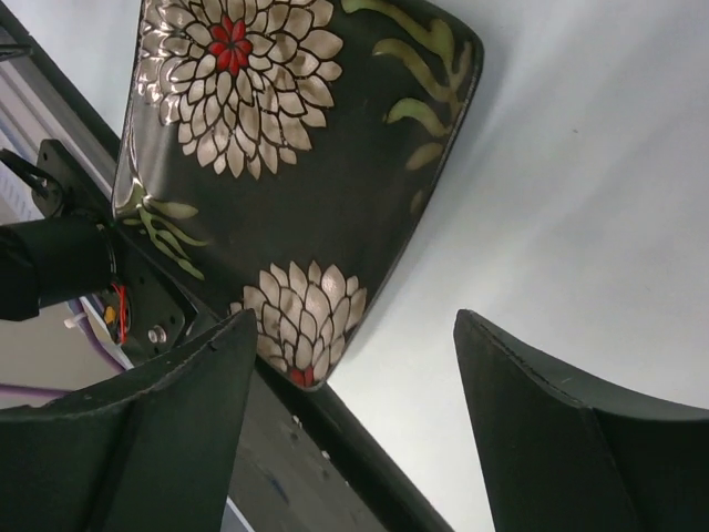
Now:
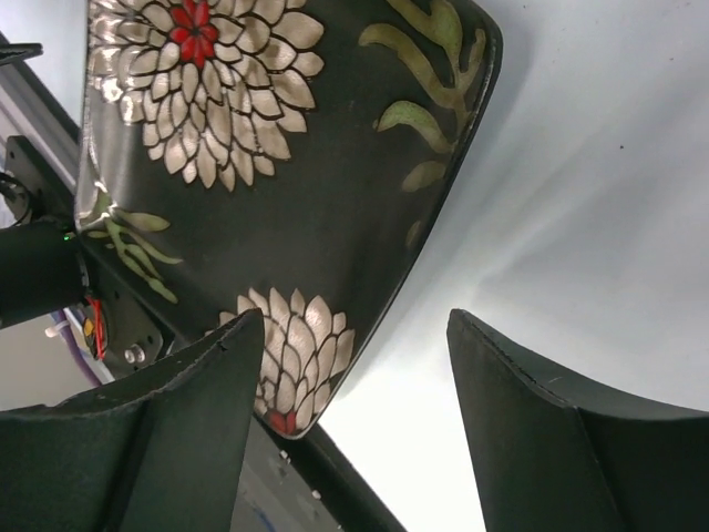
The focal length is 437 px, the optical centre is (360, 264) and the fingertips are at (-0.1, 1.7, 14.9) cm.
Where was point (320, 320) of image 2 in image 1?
[335, 286]
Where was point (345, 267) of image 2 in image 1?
[357, 238]
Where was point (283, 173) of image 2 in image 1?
[304, 162]
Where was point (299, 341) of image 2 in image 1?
[316, 306]
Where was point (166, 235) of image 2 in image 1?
[195, 220]
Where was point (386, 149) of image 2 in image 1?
[393, 136]
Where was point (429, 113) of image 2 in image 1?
[428, 106]
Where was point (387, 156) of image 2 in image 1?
[394, 143]
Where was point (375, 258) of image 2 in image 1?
[383, 227]
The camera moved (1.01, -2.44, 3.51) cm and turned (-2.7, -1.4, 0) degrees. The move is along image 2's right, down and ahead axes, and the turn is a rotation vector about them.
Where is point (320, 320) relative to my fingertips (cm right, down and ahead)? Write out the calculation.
In image 1: (335, 286)
Lens distortion: small
Without the rotation = (335, 286) rotated by (2.7, 1.4, 0) degrees = (346, 265)
Parallax in y = 265 - 320 = -55 px
Pixels from centre = 265 - 264 = 1 px
Depth = (focal length * move down - pixels from centre * move ahead) / parallax = (437 * (-2.44) - 1 * 3.51) / (-55) = (-1066.28 - 3.51) / (-55) = -1069.79 / (-55) = 19.5 cm
Right of the camera = (x - centre x) * depth / focal length = (320 - 360) * 19.5 / 437 = -1.8 cm
Down from the camera = (y - centre y) * depth / focal length = (320 - 264) * 19.5 / 437 = 2.5 cm
From the fingertips = (right, down, depth) - fingertips = (-1.8, 2.5, 19.5) - (-0.1, 1.7, 14.9) = (-1.7, 0.8, 4.6) cm
Between the fingers? no
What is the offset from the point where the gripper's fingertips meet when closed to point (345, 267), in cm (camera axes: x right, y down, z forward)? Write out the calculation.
In image 1: (357, 238)
Lens distortion: small
Without the rotation = (357, 238) rotated by (2.7, 1.4, 0) degrees = (368, 217)
Parallax in y = 217 - 267 = -50 px
Pixels from centre = 217 - 264 = -47 px
Depth = (focal length * move down - pixels from centre * move ahead) / parallax = (437 * (-2.44) - (-47) * 3.51) / (-50) = (-1066.28 - (-164.97)) / (-50) = -901.31 / (-50) = 18.0 cm
Right of the camera = (x - centre x) * depth / focal length = (345 - 360) * 18.0 / 437 = -0.6 cm
Down from the camera = (y - centre y) * depth / focal length = (267 - 264) * 18.0 / 437 = 0.1 cm
From the fingertips = (right, down, depth) - fingertips = (-0.6, 0.1, 18.0) - (-0.1, 1.7, 14.9) = (-0.5, -1.6, 3.1) cm
Between the fingers? no
